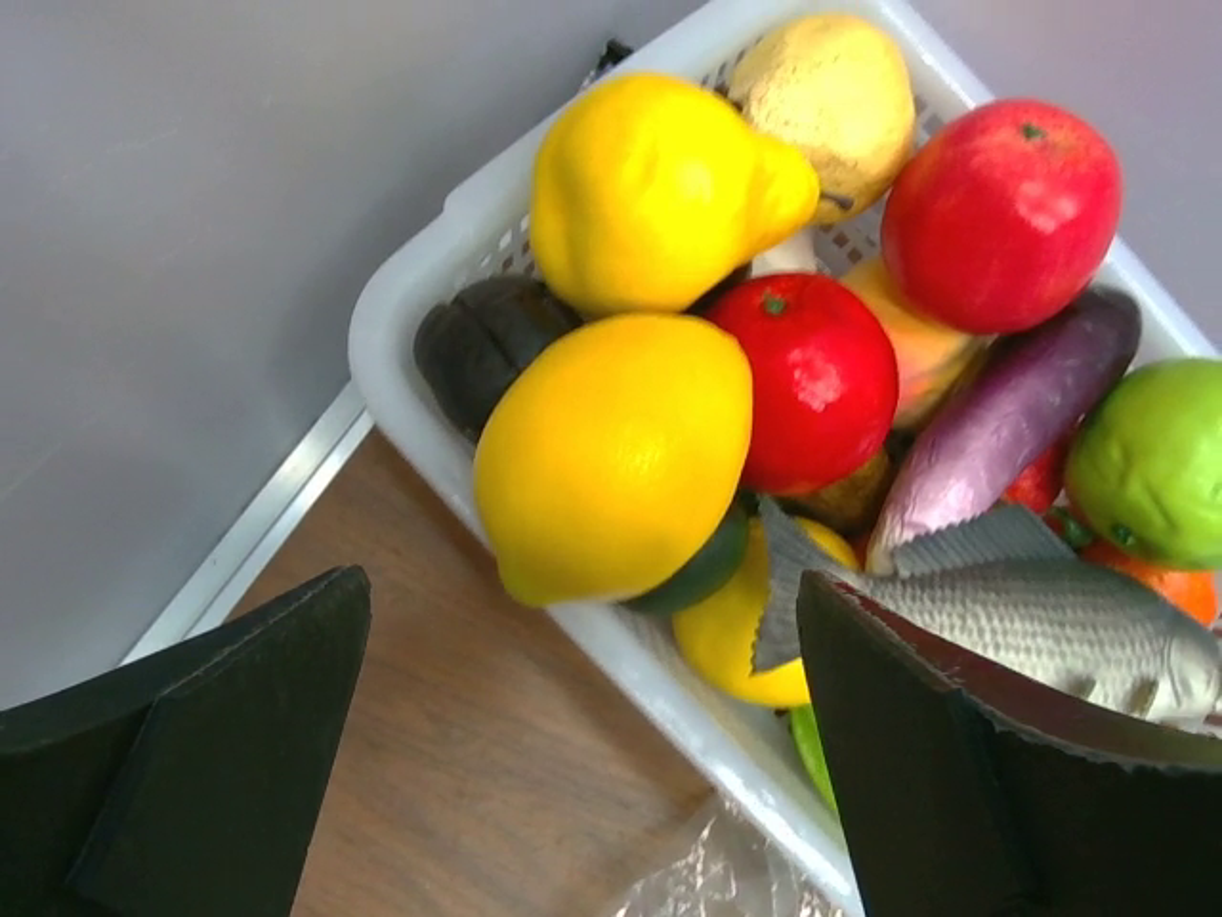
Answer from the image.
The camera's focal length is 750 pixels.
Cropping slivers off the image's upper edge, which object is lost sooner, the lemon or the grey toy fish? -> the lemon
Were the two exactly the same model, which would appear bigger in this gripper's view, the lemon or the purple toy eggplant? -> the lemon
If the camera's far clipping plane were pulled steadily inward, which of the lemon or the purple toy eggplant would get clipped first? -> the purple toy eggplant
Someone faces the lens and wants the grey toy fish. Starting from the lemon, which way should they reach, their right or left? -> left
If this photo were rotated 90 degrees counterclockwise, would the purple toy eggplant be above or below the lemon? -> above
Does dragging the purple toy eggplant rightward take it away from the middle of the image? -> yes
